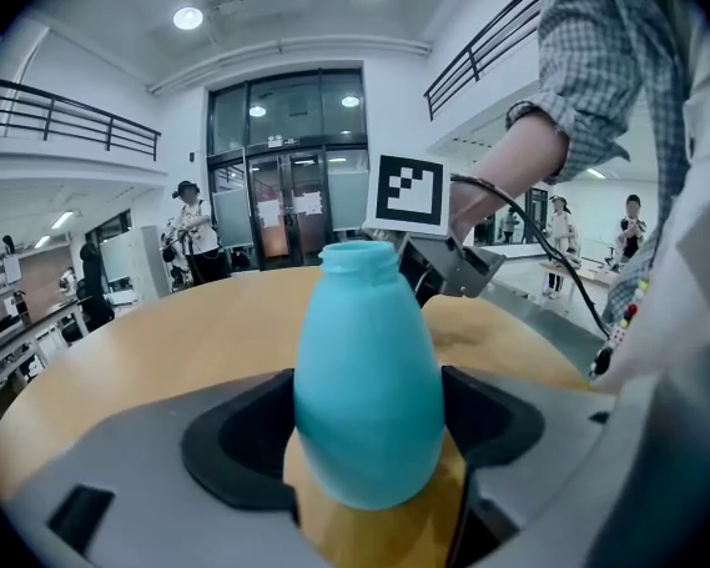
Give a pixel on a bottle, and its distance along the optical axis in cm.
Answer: <367, 371>, 7.0 centimetres
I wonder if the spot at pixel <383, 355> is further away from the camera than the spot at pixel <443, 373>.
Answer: nope
